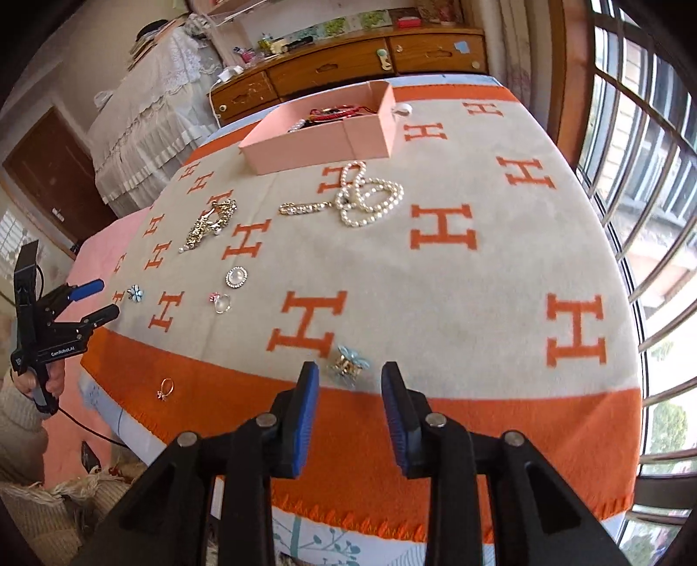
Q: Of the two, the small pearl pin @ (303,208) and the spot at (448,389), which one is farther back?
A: the small pearl pin @ (303,208)
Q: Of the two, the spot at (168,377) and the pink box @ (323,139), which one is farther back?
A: the pink box @ (323,139)
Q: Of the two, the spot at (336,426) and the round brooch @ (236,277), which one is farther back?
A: the round brooch @ (236,277)
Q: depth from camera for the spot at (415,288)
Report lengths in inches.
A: 6.3 in
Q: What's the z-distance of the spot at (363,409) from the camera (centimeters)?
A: 13.6 cm
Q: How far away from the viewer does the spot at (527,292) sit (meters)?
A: 0.137 m
